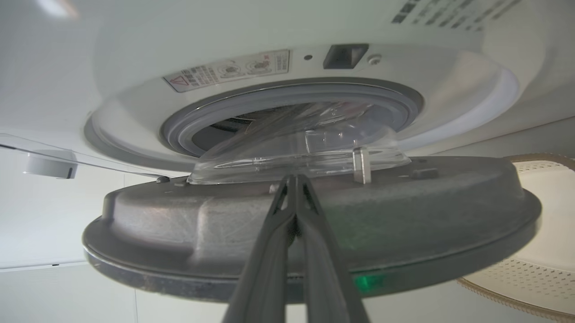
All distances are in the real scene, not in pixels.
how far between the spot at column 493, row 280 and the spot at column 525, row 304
About 67 millimetres
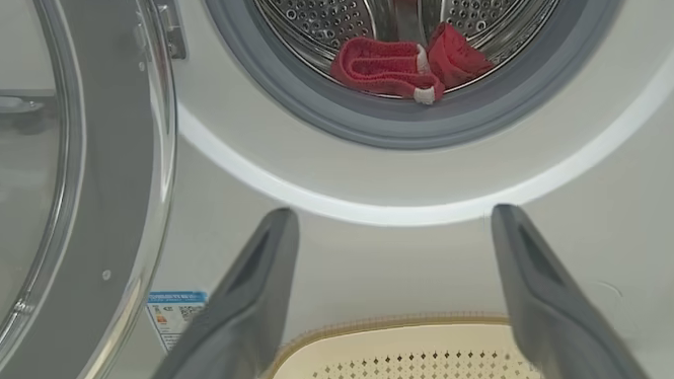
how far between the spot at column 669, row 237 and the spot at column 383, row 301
About 281 millimetres
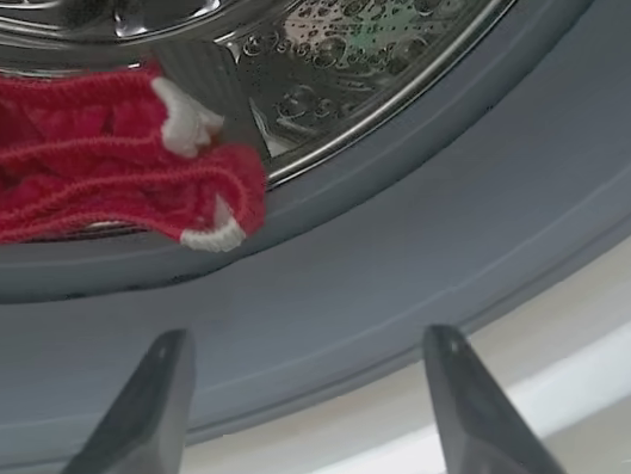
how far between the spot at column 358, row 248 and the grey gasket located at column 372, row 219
About 9 millimetres
